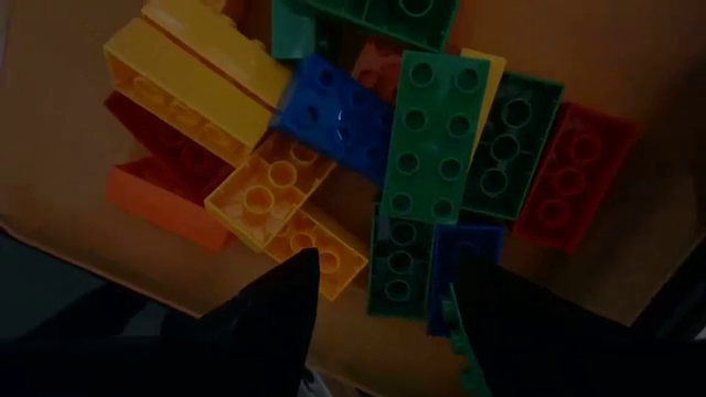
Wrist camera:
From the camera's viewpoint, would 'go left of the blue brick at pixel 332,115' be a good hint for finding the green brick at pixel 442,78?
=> no
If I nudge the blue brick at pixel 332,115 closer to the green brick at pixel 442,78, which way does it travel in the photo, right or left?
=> right
